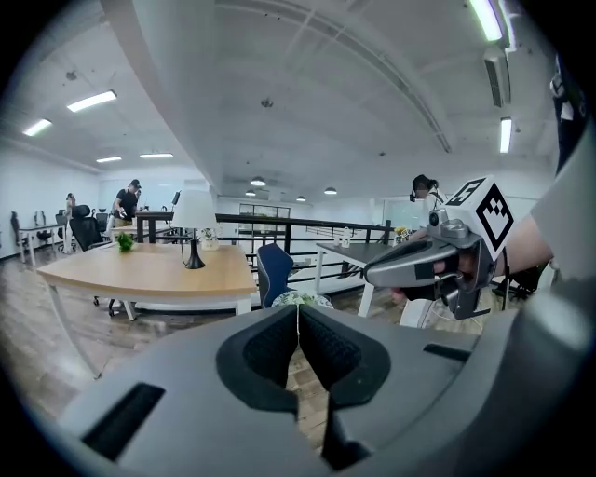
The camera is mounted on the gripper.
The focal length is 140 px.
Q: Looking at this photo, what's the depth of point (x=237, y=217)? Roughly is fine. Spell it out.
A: one hundred thirty-six centimetres
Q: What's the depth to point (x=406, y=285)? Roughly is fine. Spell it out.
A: thirteen centimetres
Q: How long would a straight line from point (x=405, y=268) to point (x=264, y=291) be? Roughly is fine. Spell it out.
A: eighty-four centimetres
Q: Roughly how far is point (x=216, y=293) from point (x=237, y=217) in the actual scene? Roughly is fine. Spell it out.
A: one hundred four centimetres
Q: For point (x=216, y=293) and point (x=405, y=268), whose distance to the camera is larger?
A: point (x=216, y=293)
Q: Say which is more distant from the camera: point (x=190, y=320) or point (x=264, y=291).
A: point (x=190, y=320)
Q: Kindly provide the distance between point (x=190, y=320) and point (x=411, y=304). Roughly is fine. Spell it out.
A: two hundred twenty-five centimetres
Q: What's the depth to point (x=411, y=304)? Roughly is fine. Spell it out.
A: one hundred ten centimetres
